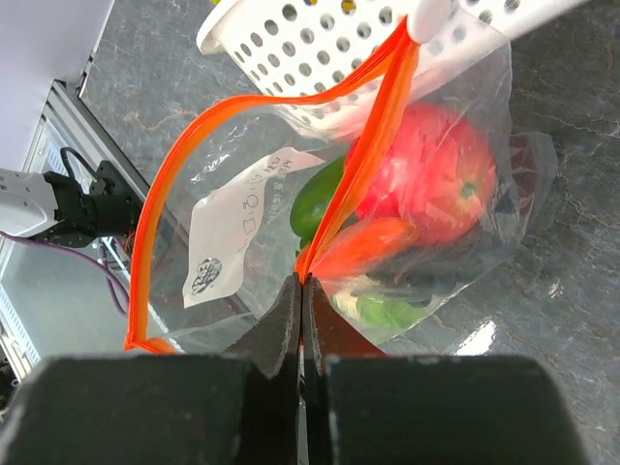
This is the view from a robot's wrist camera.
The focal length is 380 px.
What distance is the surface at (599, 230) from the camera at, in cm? ~29.3cm
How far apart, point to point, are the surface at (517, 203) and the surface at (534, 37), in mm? ~136mm
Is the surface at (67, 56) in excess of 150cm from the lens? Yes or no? No
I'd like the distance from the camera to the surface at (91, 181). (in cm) ~62.1cm
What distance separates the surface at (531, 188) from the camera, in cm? ~31.4cm
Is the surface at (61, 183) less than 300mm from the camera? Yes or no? No
